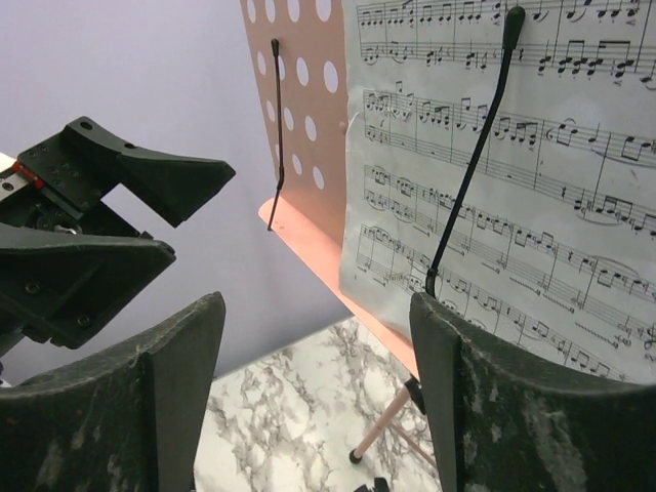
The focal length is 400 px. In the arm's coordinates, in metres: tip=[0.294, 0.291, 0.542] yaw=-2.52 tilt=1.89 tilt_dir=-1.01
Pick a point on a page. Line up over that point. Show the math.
Page: pixel (547, 263)
Spot straight below the gripper: below the picture
Error right in the picture ≈ 0.093 m
Error up in the picture ≈ 0.020 m
Picture right, in the arm's axes = (cos(yaw), sin(yaw)) = (cos(-2.52), sin(-2.52)) = (-0.813, -0.582)
Picture up, in the arm's axes = (-sin(yaw), cos(yaw)) = (0.582, -0.813)
Move = error right · picture right + error up · picture up = 0.093 · (-0.813, -0.582) + 0.020 · (0.582, -0.813) = (-0.064, -0.070) m
Goal = tip + move = (0.294, 0.291) + (-0.064, -0.070) = (0.230, 0.221) m
Distance to move = √((-0.064)² + (-0.070)²) = 0.095 m
Lined up before the move (within 0.02 m)? 0.095 ≥ 0.02, so no
